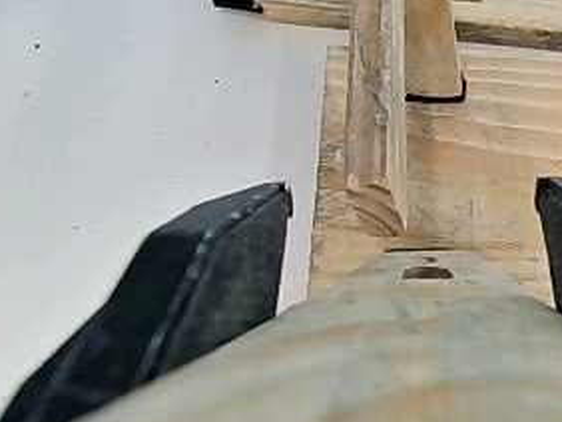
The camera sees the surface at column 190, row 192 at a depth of 29.4 cm.
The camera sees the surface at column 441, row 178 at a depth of 24.7 cm.
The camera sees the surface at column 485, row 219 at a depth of 23.6 cm.
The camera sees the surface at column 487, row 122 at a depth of 25.5 cm.
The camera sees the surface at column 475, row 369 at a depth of 6.1 cm.
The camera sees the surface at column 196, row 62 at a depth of 32.0 cm.
